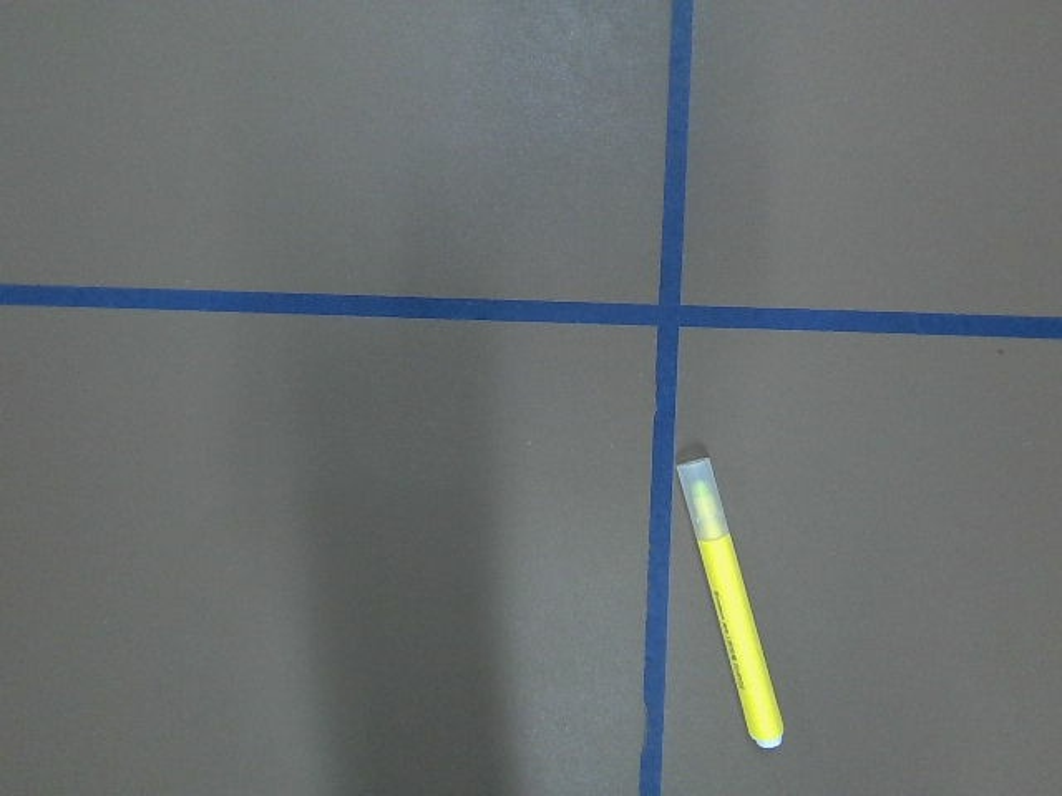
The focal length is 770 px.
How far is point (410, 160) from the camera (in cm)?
36.5
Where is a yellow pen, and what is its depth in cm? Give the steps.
Location: (730, 606)
Opposite edges: (692, 459), (771, 747)
Apparent size = √((771 - 692)² + (747 - 459)²) = 299 px
True size ≈ 13.7 cm
Depth = focal length × true size / apparent size = 770 × 13.7 / 299 = 35.3 cm
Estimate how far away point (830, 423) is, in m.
0.359
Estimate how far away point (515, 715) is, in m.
0.368
